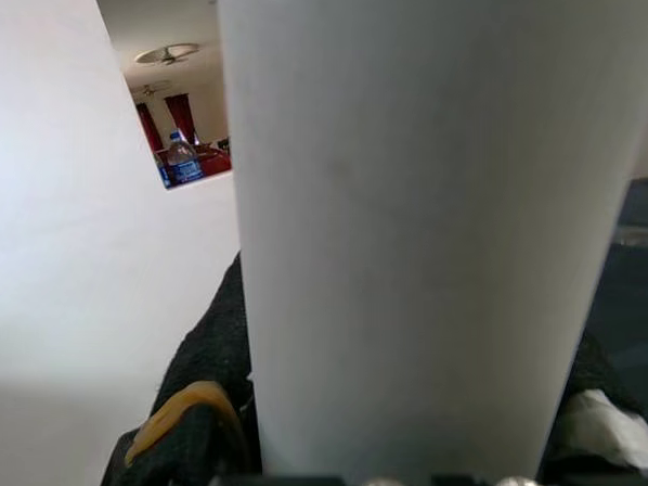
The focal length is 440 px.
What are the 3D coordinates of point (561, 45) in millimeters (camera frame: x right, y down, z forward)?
(22, -19, 40)

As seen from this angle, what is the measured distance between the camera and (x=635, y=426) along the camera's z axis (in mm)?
61

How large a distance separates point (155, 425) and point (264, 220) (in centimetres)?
3.4

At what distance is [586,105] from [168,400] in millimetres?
65

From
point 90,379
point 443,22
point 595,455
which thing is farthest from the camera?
point 90,379

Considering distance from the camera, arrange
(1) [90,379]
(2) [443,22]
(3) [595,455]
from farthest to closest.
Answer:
(1) [90,379], (3) [595,455], (2) [443,22]

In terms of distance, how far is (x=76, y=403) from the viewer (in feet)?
2.685

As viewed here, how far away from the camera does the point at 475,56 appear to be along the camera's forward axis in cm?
4.0

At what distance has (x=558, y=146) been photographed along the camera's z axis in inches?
1.78

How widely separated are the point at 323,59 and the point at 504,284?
33 millimetres

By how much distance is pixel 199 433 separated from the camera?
62 millimetres

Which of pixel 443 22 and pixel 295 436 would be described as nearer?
pixel 443 22

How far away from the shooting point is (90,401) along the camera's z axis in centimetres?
82.1

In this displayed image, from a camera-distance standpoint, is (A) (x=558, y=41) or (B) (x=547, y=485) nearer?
(A) (x=558, y=41)

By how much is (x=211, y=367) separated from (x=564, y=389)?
0.172ft

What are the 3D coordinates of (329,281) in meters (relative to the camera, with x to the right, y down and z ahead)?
(0.001, 0.005, 0.054)

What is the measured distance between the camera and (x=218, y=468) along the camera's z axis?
0.204 ft

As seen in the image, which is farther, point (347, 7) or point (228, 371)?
point (228, 371)

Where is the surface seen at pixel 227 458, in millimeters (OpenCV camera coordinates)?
(-14, 31, 63)

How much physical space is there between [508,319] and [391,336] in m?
0.015

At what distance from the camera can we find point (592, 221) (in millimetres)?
51

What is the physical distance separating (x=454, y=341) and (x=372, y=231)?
0.71 inches

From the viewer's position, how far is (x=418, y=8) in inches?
1.55
